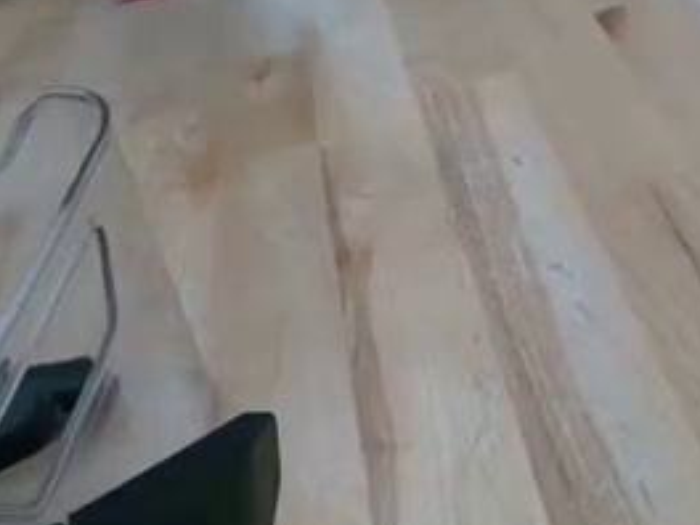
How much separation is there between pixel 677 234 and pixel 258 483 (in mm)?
225

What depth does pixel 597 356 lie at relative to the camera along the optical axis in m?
0.255

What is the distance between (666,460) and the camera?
224 millimetres

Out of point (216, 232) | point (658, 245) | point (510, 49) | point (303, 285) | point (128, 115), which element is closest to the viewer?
point (658, 245)

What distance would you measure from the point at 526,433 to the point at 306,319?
9.2cm

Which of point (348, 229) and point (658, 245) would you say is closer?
point (658, 245)

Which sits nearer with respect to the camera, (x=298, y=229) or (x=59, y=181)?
(x=298, y=229)

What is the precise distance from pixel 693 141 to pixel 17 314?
9.76 inches

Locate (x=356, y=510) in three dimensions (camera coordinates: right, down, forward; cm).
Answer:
(0.2, 7.0, 24.0)

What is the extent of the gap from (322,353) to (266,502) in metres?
0.186

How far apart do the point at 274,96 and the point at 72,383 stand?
190 mm

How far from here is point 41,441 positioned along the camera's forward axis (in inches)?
9.76

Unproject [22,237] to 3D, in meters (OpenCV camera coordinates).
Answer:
(-0.141, -0.011, 0.387)

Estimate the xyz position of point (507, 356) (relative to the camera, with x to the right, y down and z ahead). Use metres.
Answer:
(0.050, 0.029, 0.265)

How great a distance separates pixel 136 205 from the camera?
382 millimetres

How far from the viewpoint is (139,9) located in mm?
537

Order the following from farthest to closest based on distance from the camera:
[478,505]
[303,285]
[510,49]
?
[510,49], [303,285], [478,505]

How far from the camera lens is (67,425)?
275 mm

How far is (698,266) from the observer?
0.271m

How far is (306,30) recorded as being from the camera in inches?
18.20

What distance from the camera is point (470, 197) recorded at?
32.7 centimetres

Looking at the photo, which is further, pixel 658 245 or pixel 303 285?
pixel 303 285

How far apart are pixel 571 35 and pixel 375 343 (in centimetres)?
19.4
